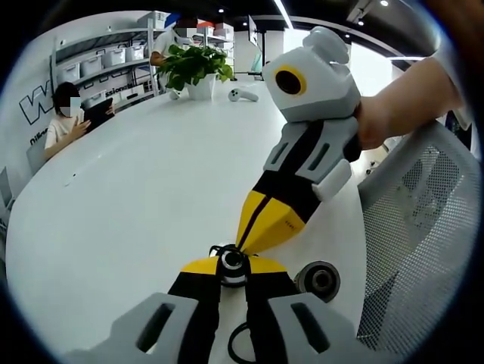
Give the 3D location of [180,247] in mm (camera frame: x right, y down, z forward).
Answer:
(-60, 65, 147)

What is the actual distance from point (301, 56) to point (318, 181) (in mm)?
90

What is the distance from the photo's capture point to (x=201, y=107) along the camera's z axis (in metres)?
0.54

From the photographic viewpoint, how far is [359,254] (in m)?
0.13

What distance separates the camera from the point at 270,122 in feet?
1.35

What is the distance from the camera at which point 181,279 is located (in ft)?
0.24

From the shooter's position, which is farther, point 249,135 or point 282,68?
point 249,135

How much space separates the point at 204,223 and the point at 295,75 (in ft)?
0.55

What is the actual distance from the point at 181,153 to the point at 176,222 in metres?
0.16

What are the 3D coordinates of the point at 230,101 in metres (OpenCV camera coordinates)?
(-0.041, -0.352, 0.616)

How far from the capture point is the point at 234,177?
232mm

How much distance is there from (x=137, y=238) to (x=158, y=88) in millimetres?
2462

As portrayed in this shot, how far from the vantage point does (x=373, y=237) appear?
15.8 cm

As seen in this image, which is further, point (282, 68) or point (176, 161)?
point (176, 161)

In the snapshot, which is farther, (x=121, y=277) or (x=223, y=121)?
(x=223, y=121)

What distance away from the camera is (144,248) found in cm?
14.2

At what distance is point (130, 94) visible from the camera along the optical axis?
1639mm
